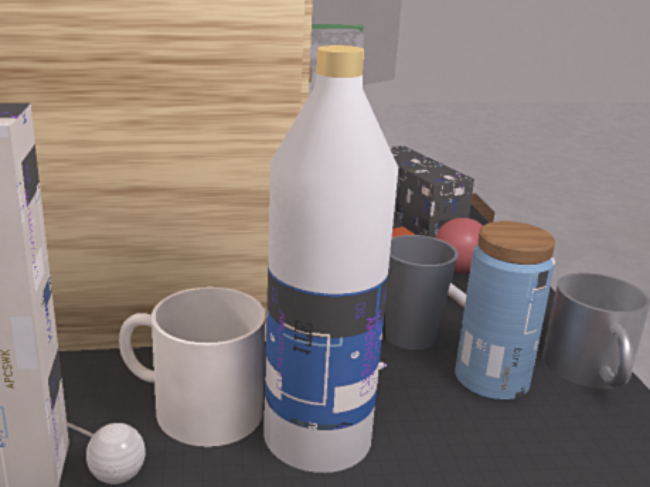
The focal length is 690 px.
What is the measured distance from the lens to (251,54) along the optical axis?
1.881 ft

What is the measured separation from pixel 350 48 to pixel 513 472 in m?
0.344

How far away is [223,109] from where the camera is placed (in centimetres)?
58.8

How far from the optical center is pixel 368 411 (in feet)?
1.756

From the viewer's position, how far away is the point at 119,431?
1.623 ft

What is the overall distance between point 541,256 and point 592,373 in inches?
5.90

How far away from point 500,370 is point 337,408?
0.574 ft

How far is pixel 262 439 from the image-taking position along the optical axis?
0.562 metres

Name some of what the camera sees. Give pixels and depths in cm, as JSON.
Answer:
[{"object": "bottle", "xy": [327, 271], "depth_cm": 46.3}, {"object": "ball", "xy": [115, 453], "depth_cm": 48.4}, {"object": "cup", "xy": [417, 289], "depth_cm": 66.2}]

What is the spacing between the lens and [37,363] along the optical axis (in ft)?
1.446

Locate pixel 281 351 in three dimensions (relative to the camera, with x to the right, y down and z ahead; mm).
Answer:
(-32, 79, 504)

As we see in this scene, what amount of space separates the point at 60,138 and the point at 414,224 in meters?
0.505

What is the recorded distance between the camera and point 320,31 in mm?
1805

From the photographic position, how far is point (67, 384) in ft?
1.991

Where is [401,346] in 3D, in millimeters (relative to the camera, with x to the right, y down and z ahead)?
(75, 102, 700)
